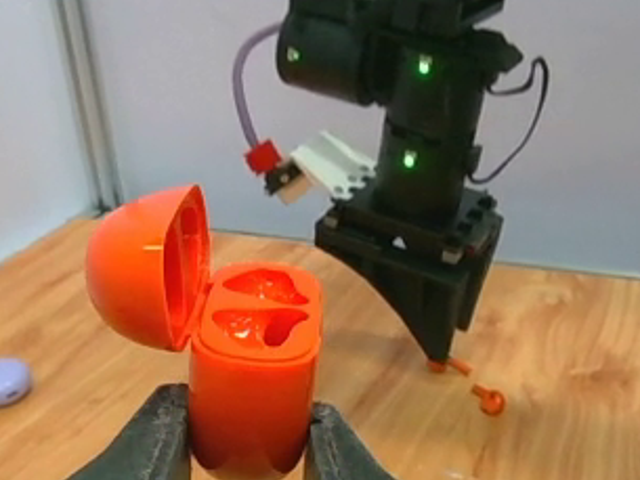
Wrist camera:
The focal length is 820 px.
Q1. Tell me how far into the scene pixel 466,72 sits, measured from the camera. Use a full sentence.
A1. From where the picture was taken, pixel 466,72 is about 0.472 meters away.

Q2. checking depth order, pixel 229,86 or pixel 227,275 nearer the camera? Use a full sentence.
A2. Of pixel 229,86 and pixel 227,275, the camera is closer to pixel 227,275.

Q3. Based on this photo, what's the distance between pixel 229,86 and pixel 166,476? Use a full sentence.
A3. Pixel 229,86 and pixel 166,476 are 0.838 meters apart.

